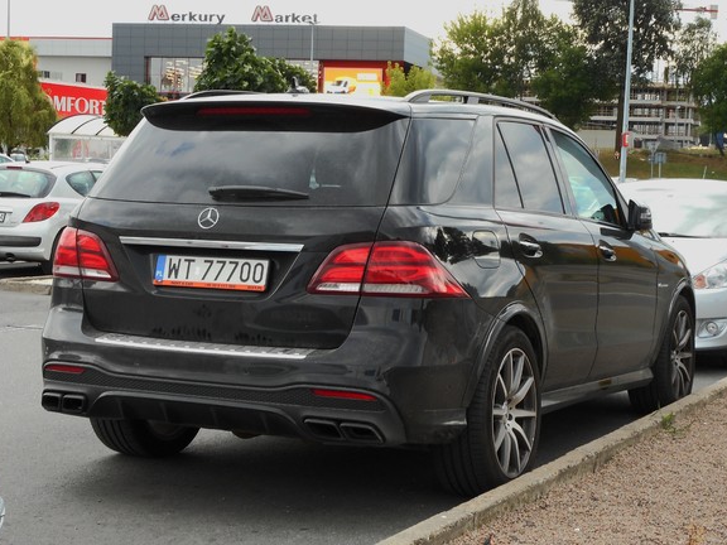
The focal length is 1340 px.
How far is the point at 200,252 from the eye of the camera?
533 cm

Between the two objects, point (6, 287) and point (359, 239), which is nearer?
point (359, 239)

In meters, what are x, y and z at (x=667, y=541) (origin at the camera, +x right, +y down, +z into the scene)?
(1.12, 1.00, 4.93)

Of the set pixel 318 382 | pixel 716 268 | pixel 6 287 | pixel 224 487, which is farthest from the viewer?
pixel 6 287

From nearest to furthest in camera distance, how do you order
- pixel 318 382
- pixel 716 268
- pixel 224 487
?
pixel 318 382, pixel 224 487, pixel 716 268

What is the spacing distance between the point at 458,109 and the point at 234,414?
176 centimetres

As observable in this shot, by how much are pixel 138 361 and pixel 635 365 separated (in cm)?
334

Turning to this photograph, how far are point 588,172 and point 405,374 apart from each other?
2750mm

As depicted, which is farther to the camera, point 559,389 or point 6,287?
point 6,287

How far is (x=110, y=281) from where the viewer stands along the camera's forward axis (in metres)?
5.48

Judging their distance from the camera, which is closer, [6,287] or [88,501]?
[88,501]

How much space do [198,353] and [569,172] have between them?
2.63 meters

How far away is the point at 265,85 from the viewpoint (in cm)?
4387

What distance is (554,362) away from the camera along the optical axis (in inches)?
248

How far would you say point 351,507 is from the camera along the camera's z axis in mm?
5641

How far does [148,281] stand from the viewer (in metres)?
5.41

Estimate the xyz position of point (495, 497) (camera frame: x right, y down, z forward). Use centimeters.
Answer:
(51, 87, 514)

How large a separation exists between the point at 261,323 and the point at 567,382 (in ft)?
6.63

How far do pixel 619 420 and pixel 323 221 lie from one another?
12.4 ft

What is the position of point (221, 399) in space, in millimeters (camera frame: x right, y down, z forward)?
(-548, 490, 5161)

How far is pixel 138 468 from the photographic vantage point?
20.6ft

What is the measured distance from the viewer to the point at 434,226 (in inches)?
207

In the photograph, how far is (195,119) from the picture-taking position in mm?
5728
